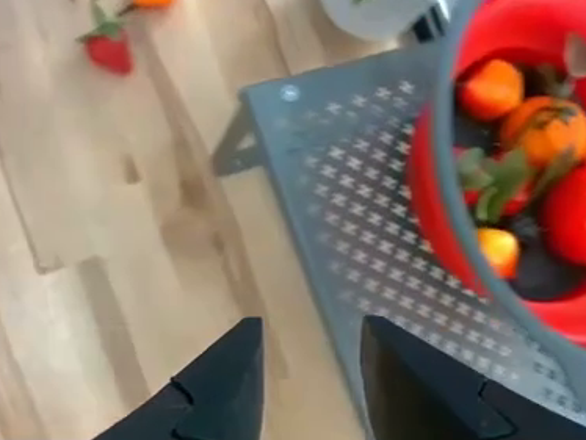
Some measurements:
**Suppose the image is mirrored across its horizontal midline. Is the small orange fruit at x=491, y=90 then left or right of centre?**
Right

**Is nudging the small orange fruit at x=491, y=90 to the left in the camera frame the way to close the gap between it and the gripper?**
Yes

